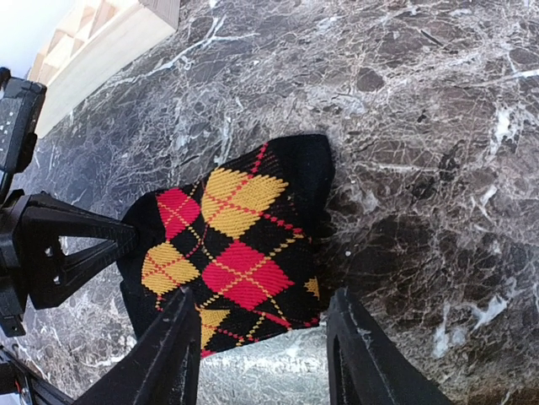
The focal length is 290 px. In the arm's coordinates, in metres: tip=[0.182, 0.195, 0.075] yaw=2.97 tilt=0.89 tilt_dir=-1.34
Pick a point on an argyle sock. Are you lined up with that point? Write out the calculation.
Argyle sock: at (227, 235)
Going straight down, the gripper lands at: (312, 289)
Error right in the picture: about -0.042 m
Error up in the picture: about 0.024 m
Picture right, in the arm's axes = (cos(yaw), sin(yaw)) = (cos(2.97), sin(2.97)) = (-0.985, 0.171)
Picture up, in the arm's axes = (-sin(yaw), cos(yaw)) = (-0.171, -0.985)
Move = error right * picture right + error up * picture up = -0.042 * (-0.985, 0.171) + 0.024 * (-0.171, -0.985) = (0.037, -0.031) m
Goal = tip + move = (0.182, 0.195) + (0.037, -0.031) = (0.219, 0.164) m
Distance to move = sqrt(0.037^2 + (-0.031)^2) = 0.048 m
Lined up (within 0.02 m)? 0.048 >= 0.02, so no
